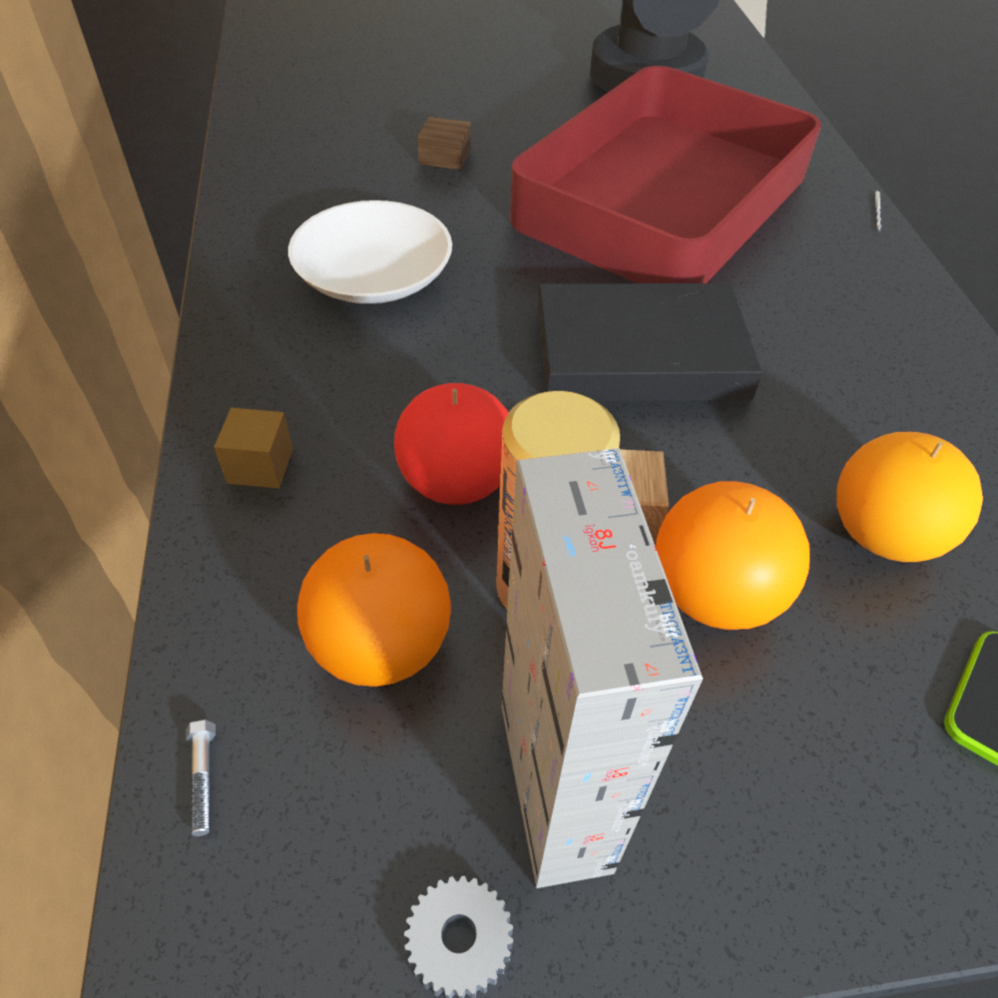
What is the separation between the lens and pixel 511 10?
989 millimetres

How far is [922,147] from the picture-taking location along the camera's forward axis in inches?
106.33

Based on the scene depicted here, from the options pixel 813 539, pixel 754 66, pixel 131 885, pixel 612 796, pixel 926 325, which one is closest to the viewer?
pixel 612 796

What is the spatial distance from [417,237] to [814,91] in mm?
2806

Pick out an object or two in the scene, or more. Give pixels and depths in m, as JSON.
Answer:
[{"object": "gear", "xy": [471, 962], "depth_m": 0.350}, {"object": "block", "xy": [444, 143], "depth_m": 0.747}]

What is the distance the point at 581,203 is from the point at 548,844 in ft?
1.587

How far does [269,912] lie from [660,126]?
29.49 inches

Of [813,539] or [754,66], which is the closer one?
[813,539]

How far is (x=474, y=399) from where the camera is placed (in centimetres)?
48.3

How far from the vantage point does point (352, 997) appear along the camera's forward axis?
0.352 meters

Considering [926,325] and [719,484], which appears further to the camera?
[926,325]

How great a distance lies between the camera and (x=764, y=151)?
30.97 inches

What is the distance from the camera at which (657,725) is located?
25.6cm

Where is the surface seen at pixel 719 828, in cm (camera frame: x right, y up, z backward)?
(10.4, -15.6, -39.9)

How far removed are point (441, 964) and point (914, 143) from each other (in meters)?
3.042

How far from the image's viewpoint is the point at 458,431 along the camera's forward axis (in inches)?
18.53

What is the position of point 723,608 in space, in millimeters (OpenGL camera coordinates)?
(113, -55, -426)

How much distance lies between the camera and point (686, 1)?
30.88 inches
